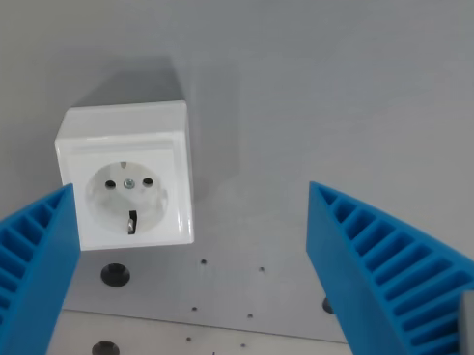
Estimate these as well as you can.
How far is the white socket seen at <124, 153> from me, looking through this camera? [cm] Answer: Depth: 27.1 centimeters.
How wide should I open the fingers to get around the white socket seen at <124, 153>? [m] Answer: Best guess: 0.061 meters.
